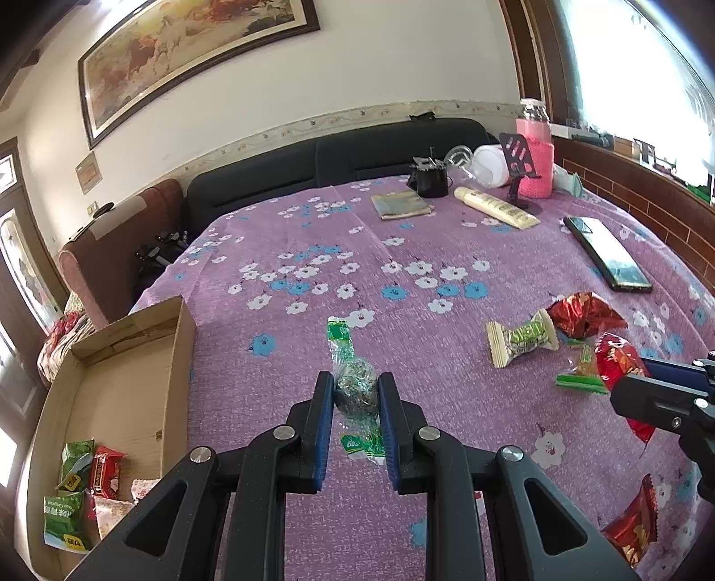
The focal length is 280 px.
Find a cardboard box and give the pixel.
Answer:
(116, 393)

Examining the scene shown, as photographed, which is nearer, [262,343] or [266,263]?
[262,343]

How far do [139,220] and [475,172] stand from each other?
1.514 m

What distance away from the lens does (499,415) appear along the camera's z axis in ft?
0.462

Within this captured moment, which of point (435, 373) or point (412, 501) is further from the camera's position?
point (435, 373)

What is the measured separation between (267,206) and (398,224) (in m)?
0.347

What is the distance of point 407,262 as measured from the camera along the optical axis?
28.5 cm

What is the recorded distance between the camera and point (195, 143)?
131.9cm

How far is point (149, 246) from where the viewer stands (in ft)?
3.562

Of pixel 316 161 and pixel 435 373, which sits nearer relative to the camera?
pixel 435 373

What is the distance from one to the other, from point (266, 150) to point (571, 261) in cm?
167.4

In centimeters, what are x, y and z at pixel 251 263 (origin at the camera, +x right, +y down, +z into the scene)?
(-14.0, -6.2, 35.8)

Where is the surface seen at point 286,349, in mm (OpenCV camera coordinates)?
(-55, 34, 220)

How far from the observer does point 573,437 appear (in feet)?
0.368

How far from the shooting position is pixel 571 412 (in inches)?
4.91

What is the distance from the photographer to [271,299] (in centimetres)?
27.8

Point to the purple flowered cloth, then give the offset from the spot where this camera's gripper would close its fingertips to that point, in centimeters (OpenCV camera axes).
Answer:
[313, 250], offset (-5.2, -10.9, 21.9)

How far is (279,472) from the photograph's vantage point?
0.214 ft

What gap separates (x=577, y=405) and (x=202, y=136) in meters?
1.991
